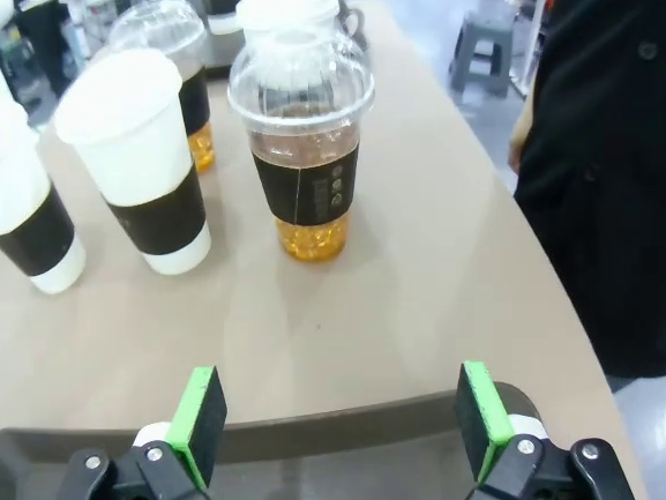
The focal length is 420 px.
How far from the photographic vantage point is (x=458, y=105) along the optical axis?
6.970 feet

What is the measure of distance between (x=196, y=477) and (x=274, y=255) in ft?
0.84

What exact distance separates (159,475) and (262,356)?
0.690ft

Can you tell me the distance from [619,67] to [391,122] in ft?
0.87

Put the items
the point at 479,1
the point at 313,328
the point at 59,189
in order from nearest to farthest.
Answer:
the point at 313,328, the point at 59,189, the point at 479,1

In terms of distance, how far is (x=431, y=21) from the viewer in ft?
9.56

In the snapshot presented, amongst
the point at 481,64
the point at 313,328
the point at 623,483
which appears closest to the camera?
the point at 623,483

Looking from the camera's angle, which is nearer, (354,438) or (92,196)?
(354,438)

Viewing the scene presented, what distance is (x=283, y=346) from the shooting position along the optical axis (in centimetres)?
29.4

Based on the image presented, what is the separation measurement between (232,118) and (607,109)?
410mm

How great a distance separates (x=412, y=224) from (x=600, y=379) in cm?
20.7

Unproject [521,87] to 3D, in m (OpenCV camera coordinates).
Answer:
(1.116, -0.979, 2.198)

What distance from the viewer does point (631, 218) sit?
0.29 metres

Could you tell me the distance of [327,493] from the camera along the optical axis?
8.80 inches

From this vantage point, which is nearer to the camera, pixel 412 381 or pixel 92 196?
pixel 412 381

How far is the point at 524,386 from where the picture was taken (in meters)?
0.26

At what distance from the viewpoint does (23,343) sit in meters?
0.29

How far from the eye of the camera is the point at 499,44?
2.03 m

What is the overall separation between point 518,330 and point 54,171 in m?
0.55

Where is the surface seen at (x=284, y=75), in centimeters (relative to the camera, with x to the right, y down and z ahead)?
(-2.7, -9.6, 21.6)

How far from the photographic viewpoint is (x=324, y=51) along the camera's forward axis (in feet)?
0.72

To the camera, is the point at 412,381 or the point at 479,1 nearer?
the point at 412,381

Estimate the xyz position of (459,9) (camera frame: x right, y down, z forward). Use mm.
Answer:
(1099, -2119, 3146)
